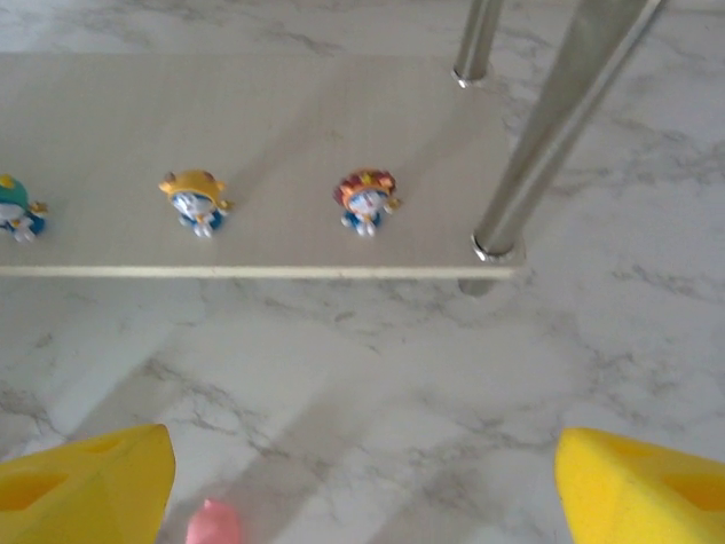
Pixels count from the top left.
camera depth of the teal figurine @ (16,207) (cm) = 28
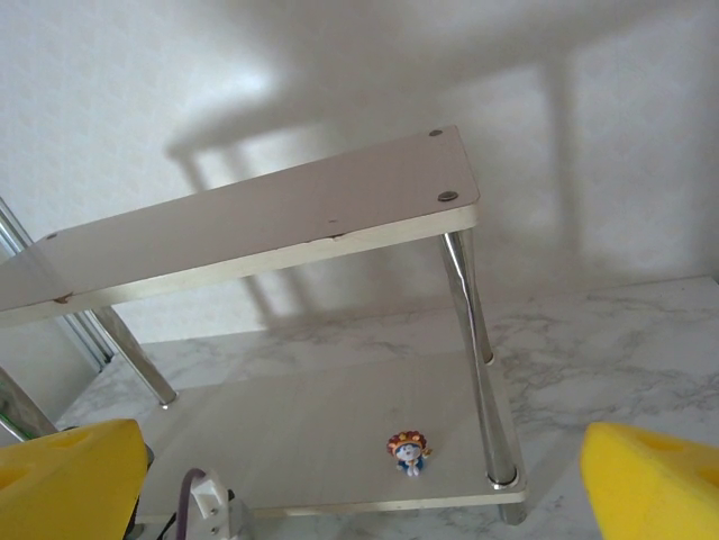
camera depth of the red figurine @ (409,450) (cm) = 43
